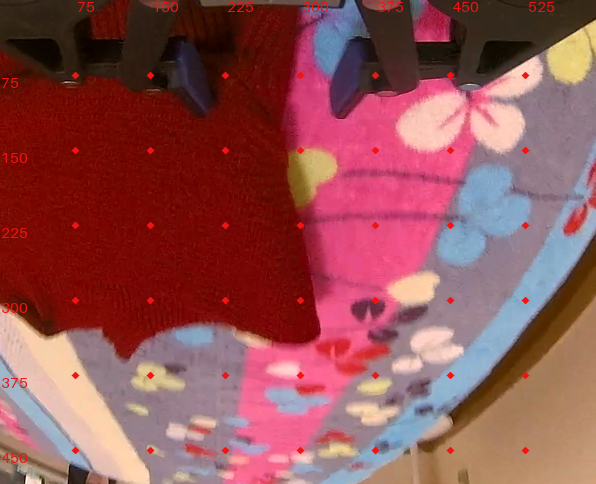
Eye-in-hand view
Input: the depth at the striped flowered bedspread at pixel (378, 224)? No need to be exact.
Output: 23 centimetres.
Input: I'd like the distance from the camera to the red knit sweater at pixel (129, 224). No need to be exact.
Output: 21 centimetres.
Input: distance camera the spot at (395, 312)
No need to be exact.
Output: 29 centimetres.
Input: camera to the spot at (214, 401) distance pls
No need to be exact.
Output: 42 centimetres.
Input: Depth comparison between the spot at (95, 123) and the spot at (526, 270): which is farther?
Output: The spot at (526, 270).
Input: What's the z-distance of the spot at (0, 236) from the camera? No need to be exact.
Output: 23 centimetres.
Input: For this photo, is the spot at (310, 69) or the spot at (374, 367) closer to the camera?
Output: The spot at (310, 69).
